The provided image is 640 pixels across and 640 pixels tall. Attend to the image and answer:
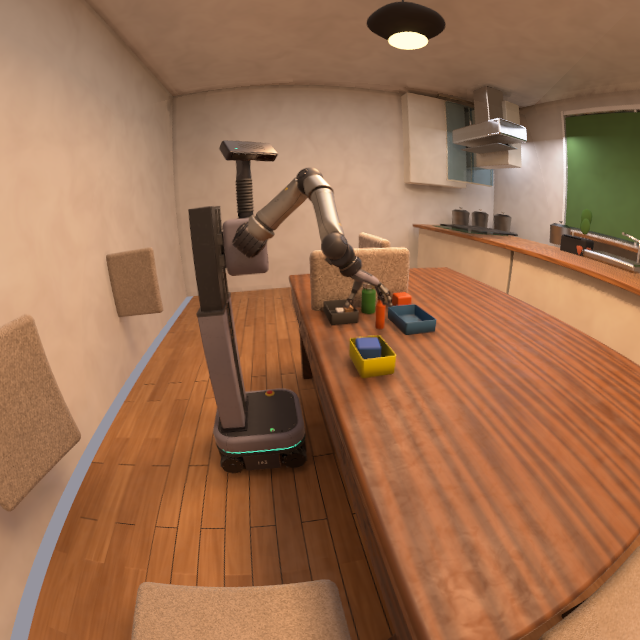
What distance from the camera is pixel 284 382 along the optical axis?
2117mm

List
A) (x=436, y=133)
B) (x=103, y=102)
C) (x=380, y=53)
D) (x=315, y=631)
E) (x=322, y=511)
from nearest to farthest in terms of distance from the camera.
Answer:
(x=315, y=631) → (x=322, y=511) → (x=103, y=102) → (x=380, y=53) → (x=436, y=133)

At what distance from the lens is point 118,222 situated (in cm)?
206.6

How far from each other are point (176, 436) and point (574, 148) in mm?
5111

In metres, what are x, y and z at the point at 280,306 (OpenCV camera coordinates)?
(-0.477, -0.163, 3.641)

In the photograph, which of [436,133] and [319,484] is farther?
[436,133]

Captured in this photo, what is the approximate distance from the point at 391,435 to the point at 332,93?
4.484 m

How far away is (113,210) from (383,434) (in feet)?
8.320

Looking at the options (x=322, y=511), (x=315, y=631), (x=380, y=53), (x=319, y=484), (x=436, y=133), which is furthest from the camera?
(x=436, y=133)

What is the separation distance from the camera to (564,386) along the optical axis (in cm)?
68.0

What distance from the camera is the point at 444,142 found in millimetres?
3701

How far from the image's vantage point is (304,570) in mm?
868

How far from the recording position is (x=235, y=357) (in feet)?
4.286

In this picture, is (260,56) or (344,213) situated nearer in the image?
(260,56)

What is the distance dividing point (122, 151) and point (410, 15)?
97.26 inches

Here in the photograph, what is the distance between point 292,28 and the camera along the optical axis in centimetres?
187.2

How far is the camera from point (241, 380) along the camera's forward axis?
4.637 ft

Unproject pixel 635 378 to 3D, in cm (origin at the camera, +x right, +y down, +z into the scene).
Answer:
(110.5, 20.5, 63.3)

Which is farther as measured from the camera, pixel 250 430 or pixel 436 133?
pixel 436 133

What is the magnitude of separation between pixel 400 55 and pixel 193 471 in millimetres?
4144

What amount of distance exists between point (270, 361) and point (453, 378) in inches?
70.87

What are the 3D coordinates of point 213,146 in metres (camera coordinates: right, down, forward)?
(-1.450, -2.362, 3.490)

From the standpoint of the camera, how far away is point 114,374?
1906 mm
